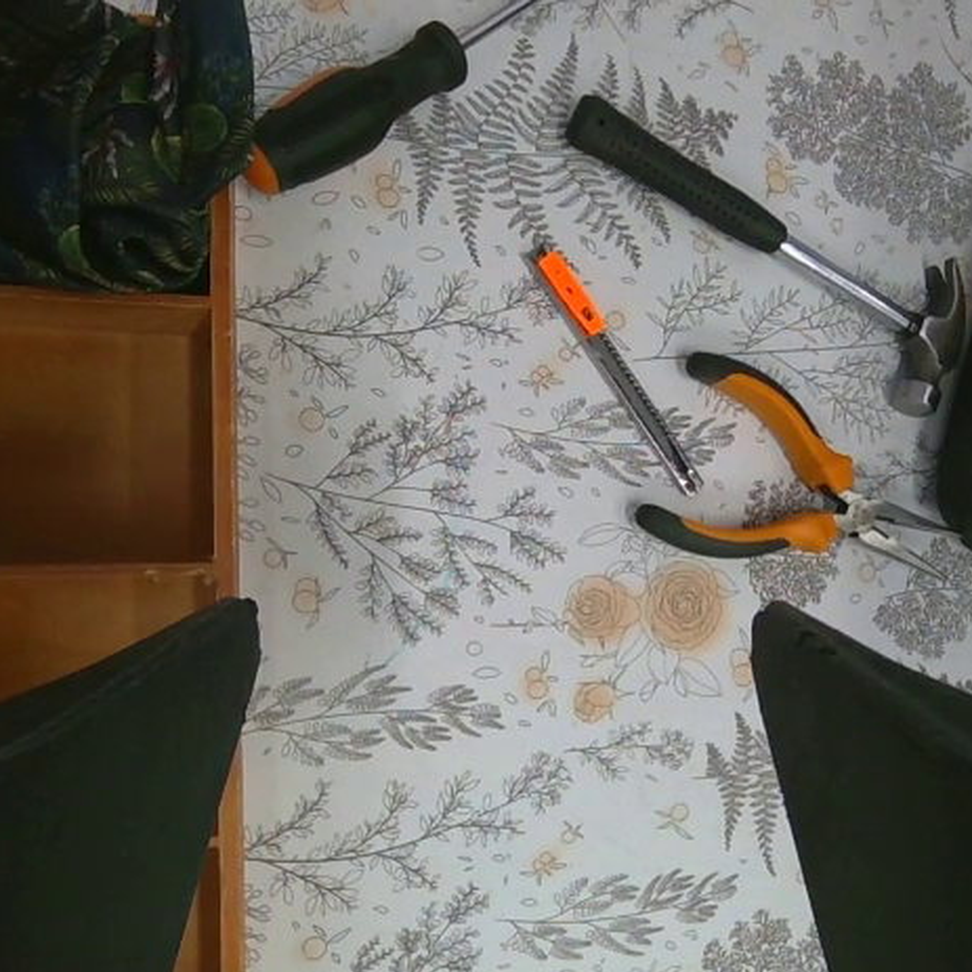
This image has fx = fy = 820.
Q: Does nudging the hammer near (603, 131) toward the left edge of the picture mean closing in on the black-handled screwdriver near (322, 127) sideways?
A: yes
Q: Is the part of the wooden tray near (70, 477) lost if only the left half of the frame is kept?
A: no
Q: To centre the wooden tray near (70, 477) by extending the frame, which side should I extend, right or left?
A: left
Q: From the camera's view, which side of the gripper is the black-handled screwdriver near (322, 127) not on, left or right?
A: right
